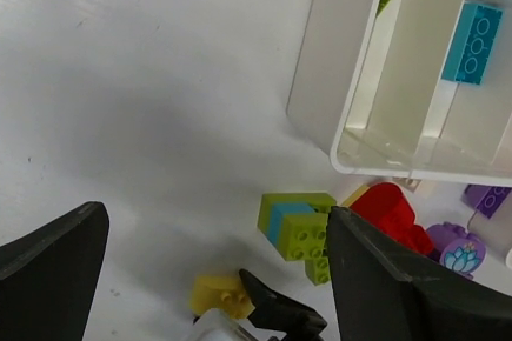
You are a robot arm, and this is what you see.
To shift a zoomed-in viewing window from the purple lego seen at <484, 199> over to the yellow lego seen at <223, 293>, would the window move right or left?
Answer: left
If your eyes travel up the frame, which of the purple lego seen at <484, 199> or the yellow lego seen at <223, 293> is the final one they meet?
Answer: the purple lego
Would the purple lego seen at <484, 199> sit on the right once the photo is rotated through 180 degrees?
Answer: no
